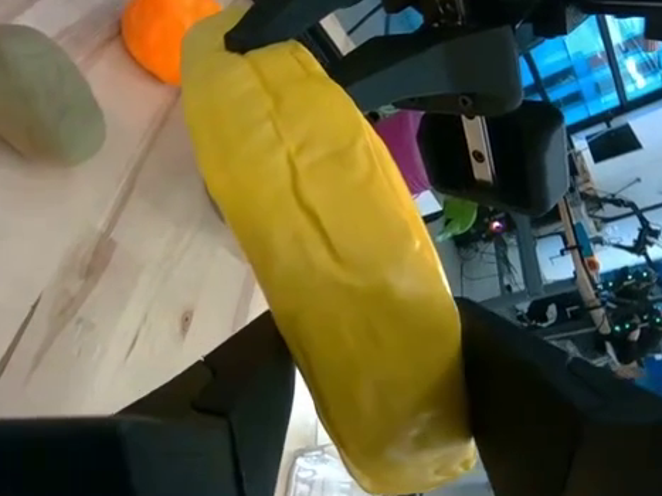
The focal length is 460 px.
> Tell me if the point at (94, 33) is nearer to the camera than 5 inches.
no
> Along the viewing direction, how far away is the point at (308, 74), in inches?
3.9 inches
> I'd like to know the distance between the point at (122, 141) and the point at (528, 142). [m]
0.248 metres
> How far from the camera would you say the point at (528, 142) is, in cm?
17.0 centimetres
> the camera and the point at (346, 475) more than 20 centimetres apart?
yes
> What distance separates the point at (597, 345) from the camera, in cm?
351.8 centimetres
